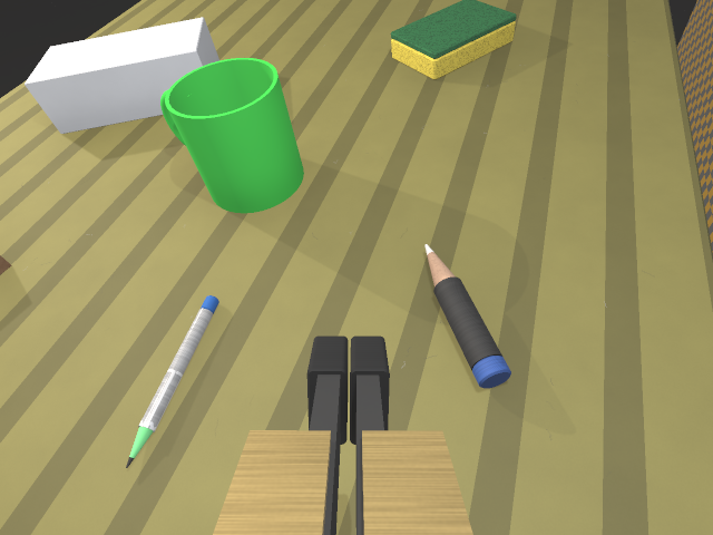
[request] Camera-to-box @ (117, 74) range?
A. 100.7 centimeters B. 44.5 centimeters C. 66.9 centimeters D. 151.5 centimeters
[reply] B
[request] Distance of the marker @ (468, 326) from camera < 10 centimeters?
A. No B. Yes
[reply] A
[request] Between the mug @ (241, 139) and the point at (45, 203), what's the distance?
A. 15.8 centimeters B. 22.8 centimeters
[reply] B
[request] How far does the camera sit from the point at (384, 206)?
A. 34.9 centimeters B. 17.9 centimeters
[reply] A
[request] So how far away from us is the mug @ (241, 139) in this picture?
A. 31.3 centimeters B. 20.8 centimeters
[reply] A
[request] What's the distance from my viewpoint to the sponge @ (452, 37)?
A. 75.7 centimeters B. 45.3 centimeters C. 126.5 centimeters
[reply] B
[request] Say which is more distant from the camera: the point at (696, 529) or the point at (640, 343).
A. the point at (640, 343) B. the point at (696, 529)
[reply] A
